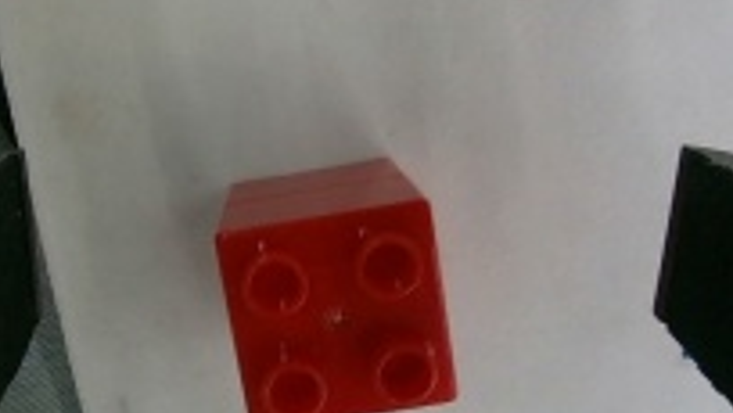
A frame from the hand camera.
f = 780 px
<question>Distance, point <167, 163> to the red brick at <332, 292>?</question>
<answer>5.1 centimeters</answer>
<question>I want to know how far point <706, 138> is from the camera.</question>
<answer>15.9 centimeters</answer>
